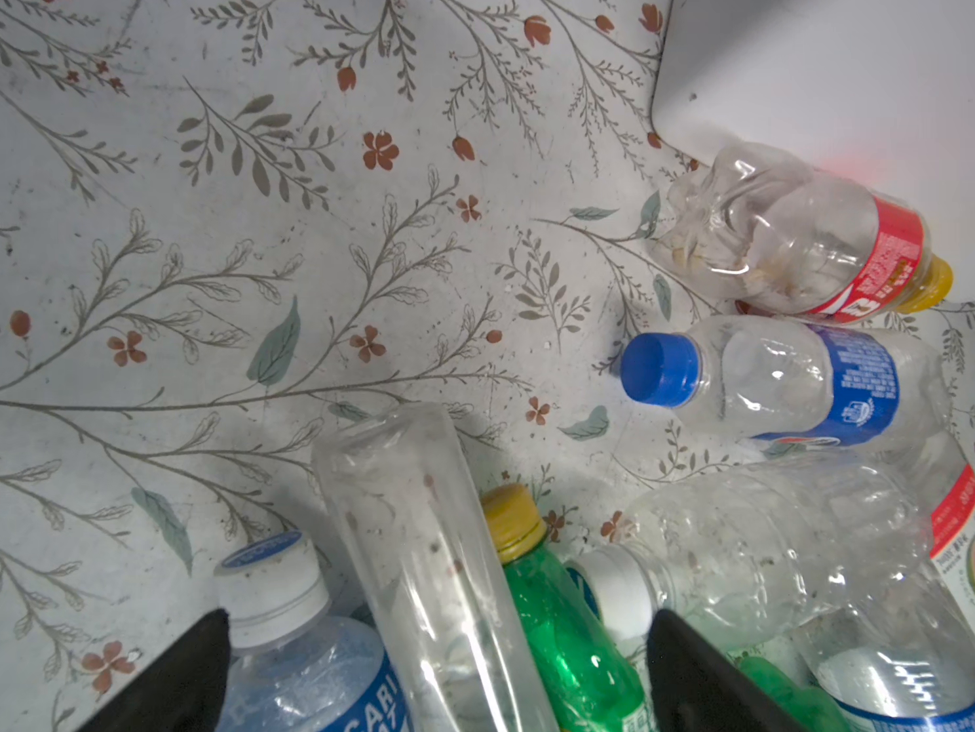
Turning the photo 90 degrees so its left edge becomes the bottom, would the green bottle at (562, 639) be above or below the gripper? above
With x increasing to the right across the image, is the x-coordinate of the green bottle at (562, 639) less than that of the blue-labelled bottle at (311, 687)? no
